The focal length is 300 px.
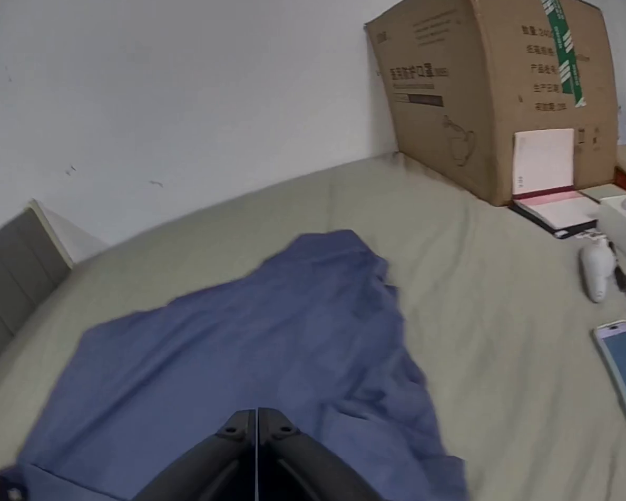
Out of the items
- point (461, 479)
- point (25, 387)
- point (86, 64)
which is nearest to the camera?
point (461, 479)

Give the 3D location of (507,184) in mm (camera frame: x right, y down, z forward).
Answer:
(433, -153, 576)

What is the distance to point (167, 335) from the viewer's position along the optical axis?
18.15 inches

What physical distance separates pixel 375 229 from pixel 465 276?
224mm

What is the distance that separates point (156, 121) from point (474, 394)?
1174 mm

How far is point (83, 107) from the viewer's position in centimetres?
83.7

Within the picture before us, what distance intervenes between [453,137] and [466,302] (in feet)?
1.632

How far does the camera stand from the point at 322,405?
0.293 m

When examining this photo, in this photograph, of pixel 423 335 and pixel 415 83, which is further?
pixel 415 83

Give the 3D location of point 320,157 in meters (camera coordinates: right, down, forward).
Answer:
(0.035, -0.349, 1.109)

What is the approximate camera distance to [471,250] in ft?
1.566

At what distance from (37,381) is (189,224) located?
27.28 inches

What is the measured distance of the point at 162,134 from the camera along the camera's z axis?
3.161 feet

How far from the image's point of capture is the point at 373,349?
34.9 centimetres

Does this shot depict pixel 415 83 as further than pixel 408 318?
Yes

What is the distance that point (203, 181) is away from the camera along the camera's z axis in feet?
3.524

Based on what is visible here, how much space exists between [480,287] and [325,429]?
29.6 centimetres

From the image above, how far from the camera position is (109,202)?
1031 mm

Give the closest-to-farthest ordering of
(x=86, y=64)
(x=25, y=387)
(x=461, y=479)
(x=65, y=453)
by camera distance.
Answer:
(x=461, y=479), (x=65, y=453), (x=25, y=387), (x=86, y=64)

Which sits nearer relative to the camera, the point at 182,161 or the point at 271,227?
the point at 271,227

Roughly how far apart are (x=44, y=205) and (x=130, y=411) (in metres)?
1.214

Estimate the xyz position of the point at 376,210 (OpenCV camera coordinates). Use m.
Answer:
(0.148, -0.093, 0.687)

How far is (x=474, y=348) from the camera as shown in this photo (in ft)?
1.041
